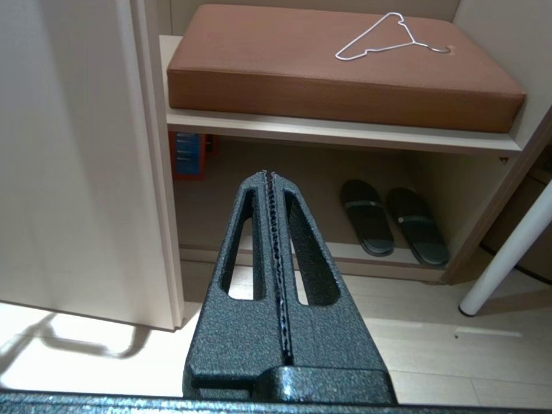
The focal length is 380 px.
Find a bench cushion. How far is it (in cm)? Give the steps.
Pixel: (322, 70)
Edges: (175, 54), (513, 79)
Apparent size = √((513 - 175)² + (79 - 54)²) = 339 px
True size ≈ 65.4 cm
Distance from the camera = focal length × true size / apparent size = 380 × 65.4 / 339 = 73.3 cm
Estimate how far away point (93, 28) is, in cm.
44.5
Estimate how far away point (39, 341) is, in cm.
86.3
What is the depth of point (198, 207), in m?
1.103
